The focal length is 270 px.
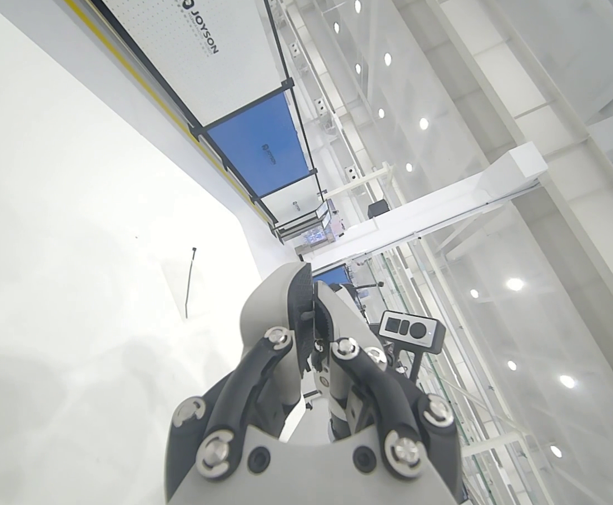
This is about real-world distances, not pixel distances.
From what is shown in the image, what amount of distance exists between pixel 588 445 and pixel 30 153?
16.603 feet

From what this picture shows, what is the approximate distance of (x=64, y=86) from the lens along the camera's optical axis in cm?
32.0

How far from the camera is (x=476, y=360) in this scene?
424.9 cm

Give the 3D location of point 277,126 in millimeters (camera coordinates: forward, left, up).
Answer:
(2571, 274, 1195)

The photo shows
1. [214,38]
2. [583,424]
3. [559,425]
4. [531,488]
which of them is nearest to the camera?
[214,38]

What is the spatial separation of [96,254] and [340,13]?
6.441 metres

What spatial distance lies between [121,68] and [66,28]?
357 mm

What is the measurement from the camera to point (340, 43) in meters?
5.452

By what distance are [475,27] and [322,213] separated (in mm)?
2596

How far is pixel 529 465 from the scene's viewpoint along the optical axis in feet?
11.153

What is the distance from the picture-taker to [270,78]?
2.199 metres

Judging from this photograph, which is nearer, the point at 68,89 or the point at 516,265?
the point at 68,89

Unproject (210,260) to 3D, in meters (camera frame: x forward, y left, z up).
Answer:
(0.509, 0.192, -0.018)

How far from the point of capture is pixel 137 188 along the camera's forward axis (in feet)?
1.239

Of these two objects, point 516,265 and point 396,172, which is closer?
point 516,265

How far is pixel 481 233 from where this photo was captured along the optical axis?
12.014 ft

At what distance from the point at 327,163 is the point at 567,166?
12.044 feet

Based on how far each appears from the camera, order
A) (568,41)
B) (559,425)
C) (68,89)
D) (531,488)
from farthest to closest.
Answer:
1. (531,488)
2. (559,425)
3. (568,41)
4. (68,89)

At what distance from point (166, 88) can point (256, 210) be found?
5.569ft

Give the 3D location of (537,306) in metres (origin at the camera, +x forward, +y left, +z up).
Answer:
(3.029, -2.908, -0.671)

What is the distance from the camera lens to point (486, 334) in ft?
13.113

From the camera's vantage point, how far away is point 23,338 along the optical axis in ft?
0.559

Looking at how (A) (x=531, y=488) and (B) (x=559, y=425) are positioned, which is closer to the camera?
(B) (x=559, y=425)
